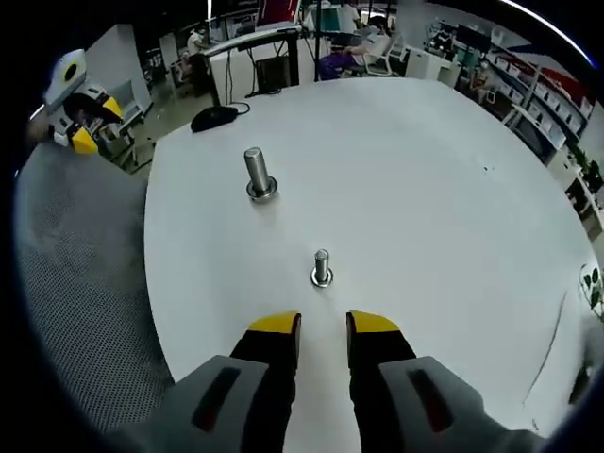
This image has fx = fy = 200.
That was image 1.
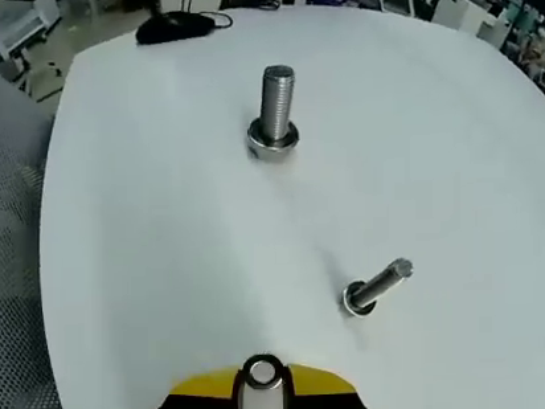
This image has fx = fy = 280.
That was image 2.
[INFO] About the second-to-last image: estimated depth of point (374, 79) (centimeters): 52.5
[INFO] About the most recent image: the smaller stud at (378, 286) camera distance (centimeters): 11.8
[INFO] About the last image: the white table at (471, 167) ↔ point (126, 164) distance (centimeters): 31.5
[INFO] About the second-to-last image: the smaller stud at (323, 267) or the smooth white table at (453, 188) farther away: smooth white table
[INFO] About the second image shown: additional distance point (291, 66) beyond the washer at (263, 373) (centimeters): 16.5
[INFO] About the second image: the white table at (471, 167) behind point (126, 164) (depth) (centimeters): 3.3
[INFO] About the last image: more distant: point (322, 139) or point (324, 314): point (322, 139)
